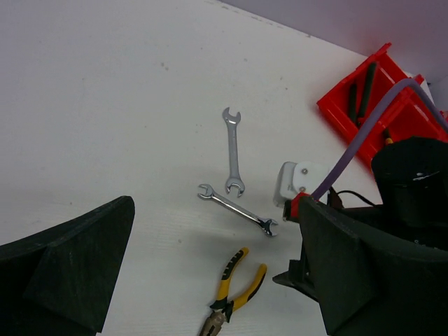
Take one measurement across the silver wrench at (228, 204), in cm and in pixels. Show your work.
True span: about 11.8 cm
Edge pixels: (205, 192), (269, 227)
Span in the image = sqrt((269 - 205)^2 + (227 - 192)^2) = 73 px
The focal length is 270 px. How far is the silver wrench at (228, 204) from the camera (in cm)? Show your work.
Depth = focal length * true span / span in the image = 270 * 11.8 / 73 = 43.6 cm
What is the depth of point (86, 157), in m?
0.382
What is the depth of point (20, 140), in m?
0.360
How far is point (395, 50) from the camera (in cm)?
74.9
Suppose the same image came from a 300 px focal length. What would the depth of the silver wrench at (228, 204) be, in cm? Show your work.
Depth = focal length * true span / span in the image = 300 * 11.8 / 73 = 48.5 cm
